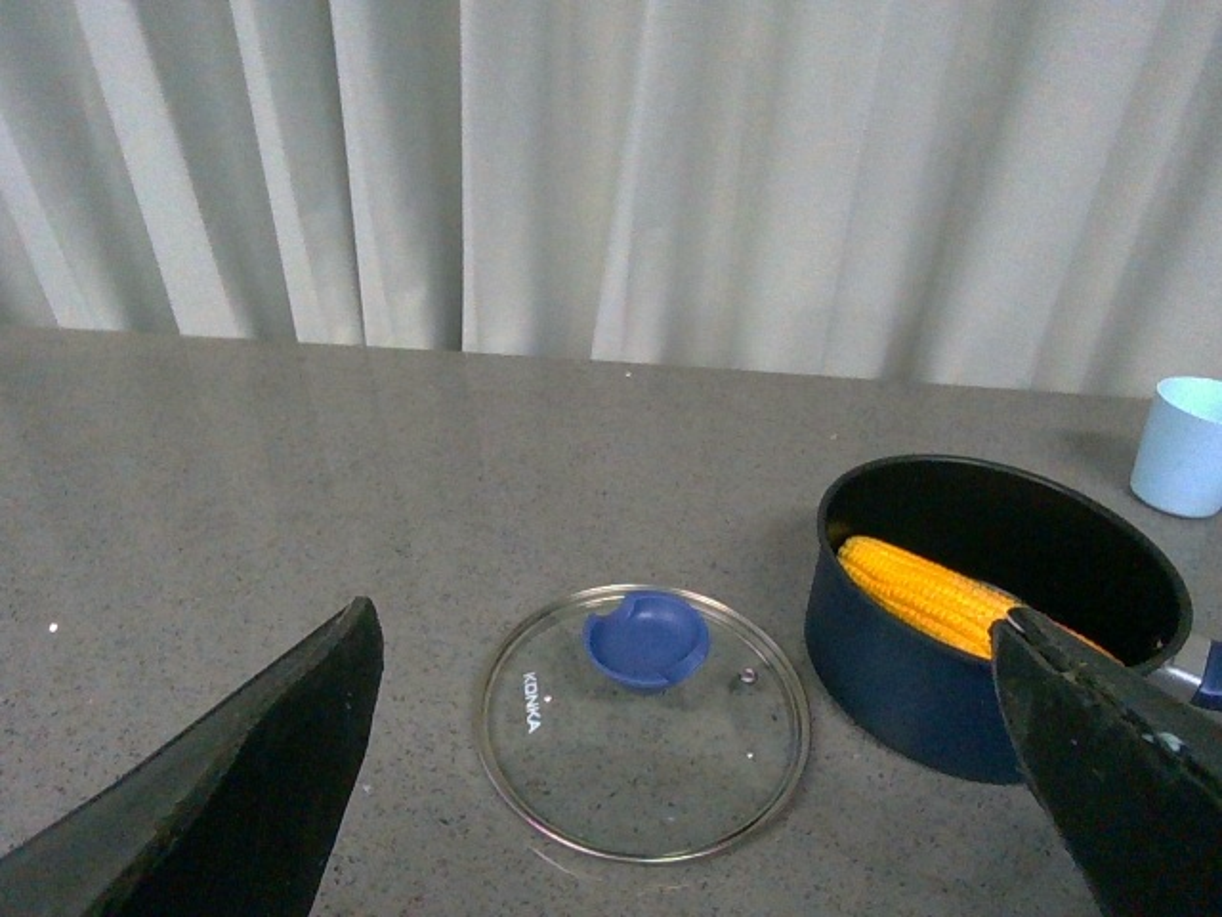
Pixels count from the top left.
Prompt: Give me the range from the camera to the pot at (917, 660).
Response: about 0.331 metres

Prompt: Looking at the lid at (642, 721), how wide is it?
Response: about 0.165 metres

Prompt: I'd like to know the distance between the pot at (917, 660) and the lid at (642, 721).
Response: about 0.135 metres

Prompt: Guess how far the lid at (642, 721) is from the lens.
Response: about 0.382 metres

